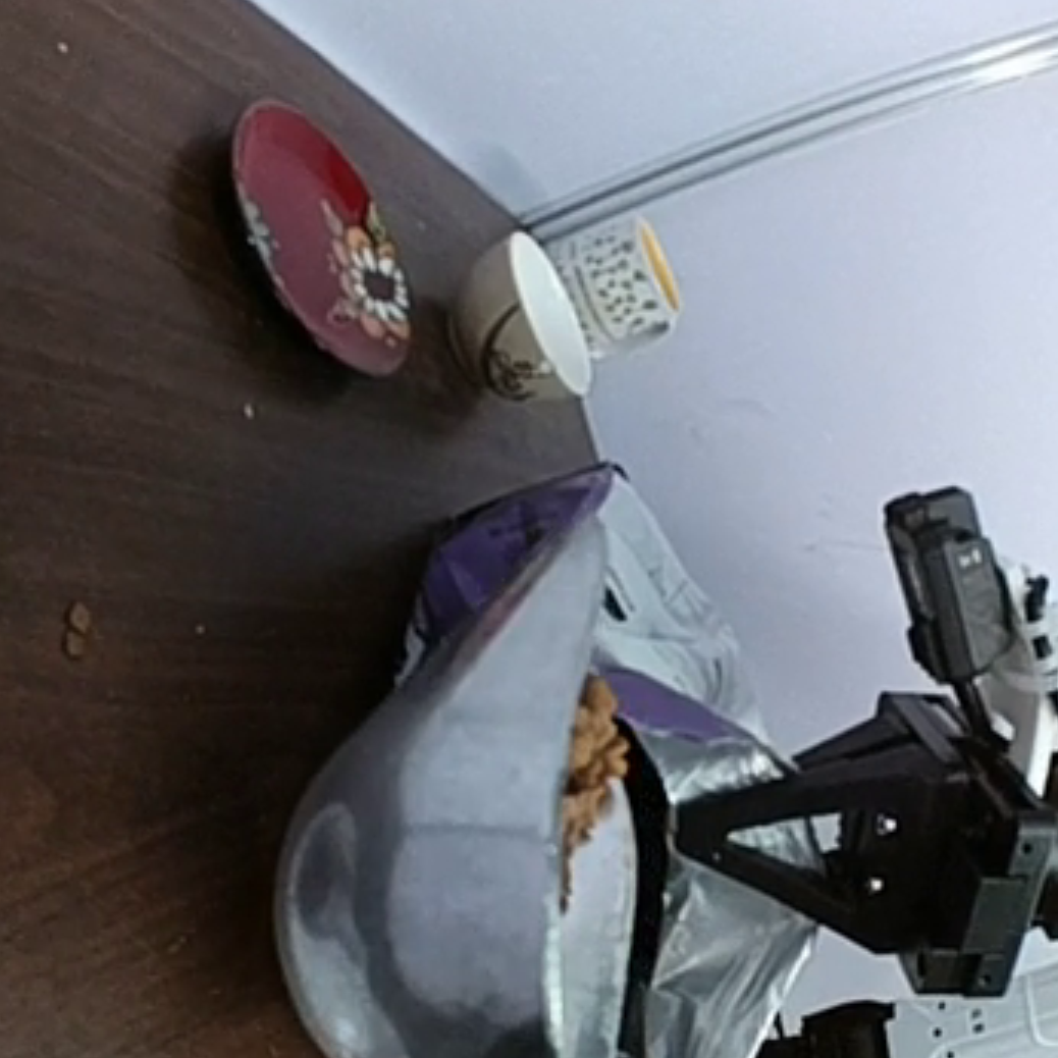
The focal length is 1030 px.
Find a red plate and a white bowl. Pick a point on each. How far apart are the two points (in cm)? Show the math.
Red plate: pixel (313, 218), depth ~ 50.6 cm
White bowl: pixel (515, 319), depth ~ 61.3 cm
Gap across the image ~ 10.7 cm
Depth gap = 61.3 - 50.6 = 10.7 cm
Total distance = sqrt(gap across the image**2 + depth gap**2) = sqrt(10.7**2 + 10.7**2) = 15.1 cm
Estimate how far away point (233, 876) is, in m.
0.331
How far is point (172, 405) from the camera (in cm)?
37.3
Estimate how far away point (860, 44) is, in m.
0.813
